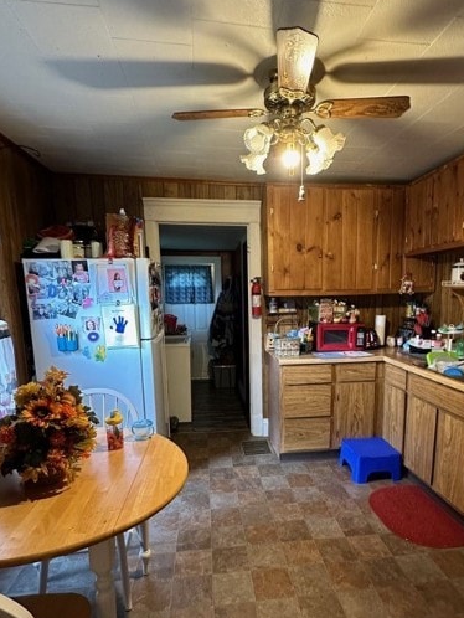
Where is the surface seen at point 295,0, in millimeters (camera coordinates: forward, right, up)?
(1365, 221, 1002)

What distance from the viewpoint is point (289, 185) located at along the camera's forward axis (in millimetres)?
3251

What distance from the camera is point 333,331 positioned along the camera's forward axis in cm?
327

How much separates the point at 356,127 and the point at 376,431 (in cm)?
225

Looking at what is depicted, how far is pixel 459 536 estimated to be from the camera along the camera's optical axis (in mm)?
1951

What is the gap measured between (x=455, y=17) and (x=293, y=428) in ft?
8.32

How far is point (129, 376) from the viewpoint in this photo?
2.68m

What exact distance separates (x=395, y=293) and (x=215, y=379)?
2.92 m

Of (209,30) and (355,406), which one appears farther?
(355,406)

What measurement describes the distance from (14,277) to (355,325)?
2665 mm

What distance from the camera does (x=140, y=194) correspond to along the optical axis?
3412mm

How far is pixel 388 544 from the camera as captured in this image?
1.93 metres

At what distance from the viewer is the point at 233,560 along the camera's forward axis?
187 cm

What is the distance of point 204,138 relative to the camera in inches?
98.5

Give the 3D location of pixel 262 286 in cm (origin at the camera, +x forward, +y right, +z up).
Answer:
(350, 30, 18)

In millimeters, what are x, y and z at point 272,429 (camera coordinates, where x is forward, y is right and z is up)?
(3269, 376, -1125)

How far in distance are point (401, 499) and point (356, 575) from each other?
84 centimetres

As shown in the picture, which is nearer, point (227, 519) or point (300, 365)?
point (227, 519)

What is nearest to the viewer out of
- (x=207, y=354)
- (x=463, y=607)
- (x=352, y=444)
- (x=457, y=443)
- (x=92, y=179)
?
(x=463, y=607)

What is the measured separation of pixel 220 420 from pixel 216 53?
10.9ft

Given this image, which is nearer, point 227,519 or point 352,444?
point 227,519

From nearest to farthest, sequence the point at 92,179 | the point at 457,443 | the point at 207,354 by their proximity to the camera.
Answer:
the point at 457,443
the point at 92,179
the point at 207,354

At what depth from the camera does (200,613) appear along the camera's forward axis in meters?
1.55
